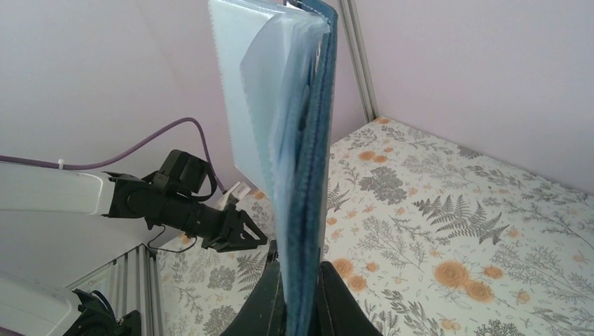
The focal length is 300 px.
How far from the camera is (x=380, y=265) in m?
0.501

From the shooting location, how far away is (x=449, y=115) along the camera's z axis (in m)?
0.655

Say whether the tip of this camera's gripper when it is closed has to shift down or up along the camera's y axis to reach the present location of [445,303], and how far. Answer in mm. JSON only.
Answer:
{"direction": "down", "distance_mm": 153}

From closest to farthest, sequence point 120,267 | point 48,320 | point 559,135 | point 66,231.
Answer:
point 48,320 < point 559,135 < point 66,231 < point 120,267

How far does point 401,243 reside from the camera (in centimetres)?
52.1

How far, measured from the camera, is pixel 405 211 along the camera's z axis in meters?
0.573

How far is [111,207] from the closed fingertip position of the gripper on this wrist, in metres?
0.402

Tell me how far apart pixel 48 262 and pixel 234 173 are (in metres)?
0.466

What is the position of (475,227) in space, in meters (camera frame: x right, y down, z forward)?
(0.297, 0.094, 0.498)

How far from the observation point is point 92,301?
1.485 feet

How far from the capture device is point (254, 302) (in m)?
0.067

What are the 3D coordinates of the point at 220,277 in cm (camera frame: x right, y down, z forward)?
(-15.4, 21.2, 59.6)

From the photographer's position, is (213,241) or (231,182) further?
(231,182)

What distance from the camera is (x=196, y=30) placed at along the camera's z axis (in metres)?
0.623

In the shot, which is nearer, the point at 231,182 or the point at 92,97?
the point at 92,97

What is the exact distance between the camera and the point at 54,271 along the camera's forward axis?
2.286 feet

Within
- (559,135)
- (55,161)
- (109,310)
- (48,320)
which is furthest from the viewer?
(55,161)

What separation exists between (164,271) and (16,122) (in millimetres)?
403

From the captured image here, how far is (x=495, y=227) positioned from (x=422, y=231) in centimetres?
11.1

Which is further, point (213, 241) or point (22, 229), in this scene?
point (22, 229)

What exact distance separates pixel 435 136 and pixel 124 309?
78.7cm

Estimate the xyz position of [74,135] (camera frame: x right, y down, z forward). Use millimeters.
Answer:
(-453, -71, 603)

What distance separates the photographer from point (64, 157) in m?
0.611

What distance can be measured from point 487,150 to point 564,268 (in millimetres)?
274

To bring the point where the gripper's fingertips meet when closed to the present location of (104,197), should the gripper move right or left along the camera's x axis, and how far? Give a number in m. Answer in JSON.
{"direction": "left", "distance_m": 0.261}

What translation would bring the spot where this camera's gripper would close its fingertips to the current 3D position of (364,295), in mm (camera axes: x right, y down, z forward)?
(102, 161, 374)

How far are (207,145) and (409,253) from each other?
510 mm
